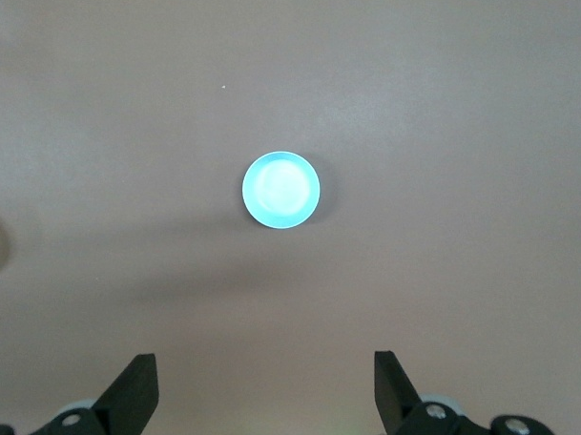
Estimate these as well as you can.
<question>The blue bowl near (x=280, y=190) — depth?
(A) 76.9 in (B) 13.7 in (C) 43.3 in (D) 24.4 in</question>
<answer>D</answer>
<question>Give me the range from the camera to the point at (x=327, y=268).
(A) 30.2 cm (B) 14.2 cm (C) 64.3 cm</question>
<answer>C</answer>
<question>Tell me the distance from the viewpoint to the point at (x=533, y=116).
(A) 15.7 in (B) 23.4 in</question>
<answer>B</answer>
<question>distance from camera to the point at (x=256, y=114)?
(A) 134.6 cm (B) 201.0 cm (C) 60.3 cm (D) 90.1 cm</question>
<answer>C</answer>
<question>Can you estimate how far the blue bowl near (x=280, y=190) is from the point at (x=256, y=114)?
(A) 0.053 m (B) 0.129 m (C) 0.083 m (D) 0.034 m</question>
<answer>B</answer>
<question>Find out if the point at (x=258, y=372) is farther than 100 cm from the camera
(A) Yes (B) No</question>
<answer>B</answer>
